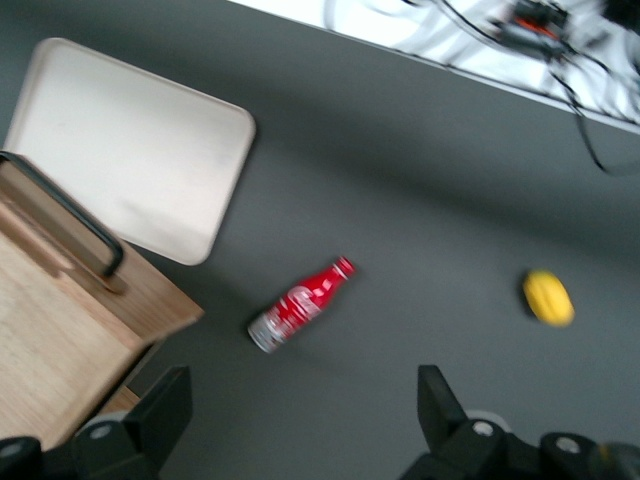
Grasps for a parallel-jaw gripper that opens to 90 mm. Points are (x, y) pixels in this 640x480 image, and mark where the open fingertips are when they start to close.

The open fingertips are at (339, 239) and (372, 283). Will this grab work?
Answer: No

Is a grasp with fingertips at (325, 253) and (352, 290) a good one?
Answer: No

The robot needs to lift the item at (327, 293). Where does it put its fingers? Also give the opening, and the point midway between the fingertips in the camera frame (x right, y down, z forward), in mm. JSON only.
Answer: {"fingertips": [[289, 283], [318, 318]], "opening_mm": 73, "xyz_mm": [-33, 97, 616]}

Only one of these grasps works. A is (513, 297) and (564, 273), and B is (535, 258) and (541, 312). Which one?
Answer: A

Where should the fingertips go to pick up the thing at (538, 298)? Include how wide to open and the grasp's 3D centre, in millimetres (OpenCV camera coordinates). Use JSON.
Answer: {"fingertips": [[515, 291], [572, 300]], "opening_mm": 90, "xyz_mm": [342, 87, 596]}

